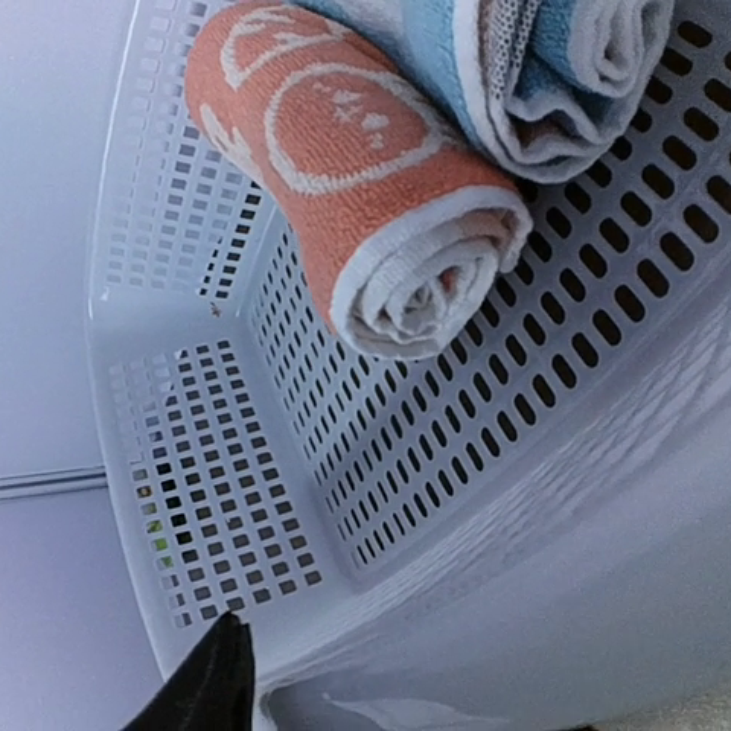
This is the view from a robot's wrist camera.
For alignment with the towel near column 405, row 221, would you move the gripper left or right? right
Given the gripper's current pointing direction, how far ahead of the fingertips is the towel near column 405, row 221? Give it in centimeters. 5.1 cm
